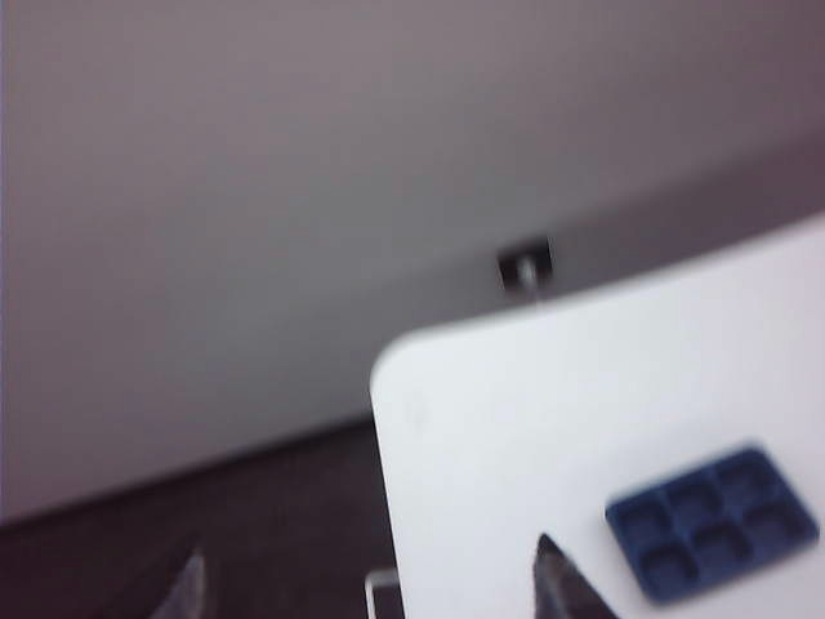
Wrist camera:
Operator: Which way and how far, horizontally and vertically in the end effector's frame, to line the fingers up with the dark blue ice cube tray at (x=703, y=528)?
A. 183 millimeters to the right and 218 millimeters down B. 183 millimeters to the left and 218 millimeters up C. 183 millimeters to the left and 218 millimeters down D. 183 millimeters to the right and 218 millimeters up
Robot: A
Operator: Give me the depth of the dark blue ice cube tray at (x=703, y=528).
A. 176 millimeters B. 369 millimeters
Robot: B
